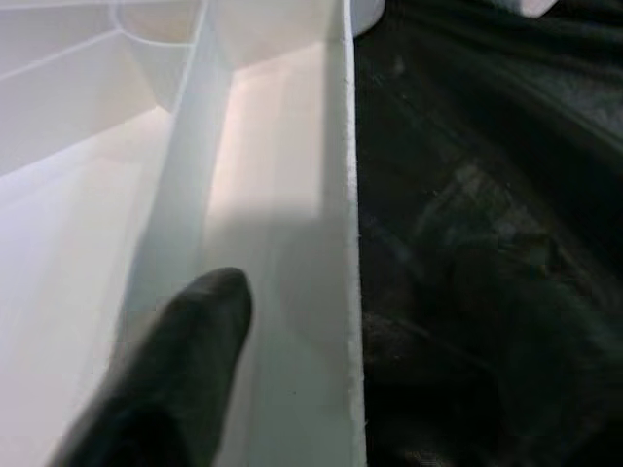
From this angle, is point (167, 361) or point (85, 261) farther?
point (85, 261)

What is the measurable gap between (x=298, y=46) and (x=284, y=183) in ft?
0.283

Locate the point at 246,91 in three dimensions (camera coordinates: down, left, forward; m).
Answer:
(-0.071, 0.034, 0.198)

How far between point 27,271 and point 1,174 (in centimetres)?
5.5

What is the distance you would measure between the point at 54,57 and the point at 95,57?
0.060 ft

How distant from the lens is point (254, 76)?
0.203 metres

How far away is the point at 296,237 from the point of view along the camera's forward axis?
0.150 meters

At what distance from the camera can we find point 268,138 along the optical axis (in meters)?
0.182

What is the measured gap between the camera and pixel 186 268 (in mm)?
139

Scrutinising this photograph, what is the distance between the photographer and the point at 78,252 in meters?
0.164

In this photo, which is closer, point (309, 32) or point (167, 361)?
point (167, 361)

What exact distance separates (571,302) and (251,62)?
0.187 m

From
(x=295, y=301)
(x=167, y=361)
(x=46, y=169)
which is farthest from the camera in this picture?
(x=46, y=169)

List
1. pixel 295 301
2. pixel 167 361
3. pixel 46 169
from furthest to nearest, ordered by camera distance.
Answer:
pixel 46 169
pixel 295 301
pixel 167 361

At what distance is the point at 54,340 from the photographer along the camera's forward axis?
0.468 ft

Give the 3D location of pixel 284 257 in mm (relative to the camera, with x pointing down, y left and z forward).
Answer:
(9, 11, 147)

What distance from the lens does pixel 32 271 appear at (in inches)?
6.20

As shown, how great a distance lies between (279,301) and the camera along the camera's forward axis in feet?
0.443

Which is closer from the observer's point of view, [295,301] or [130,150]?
[295,301]

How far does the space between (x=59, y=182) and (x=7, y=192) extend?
0.82 inches

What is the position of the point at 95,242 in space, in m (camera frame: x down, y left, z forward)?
(0.004, 0.092, 0.166)

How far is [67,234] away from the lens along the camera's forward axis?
0.170m

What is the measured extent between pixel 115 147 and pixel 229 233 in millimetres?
84
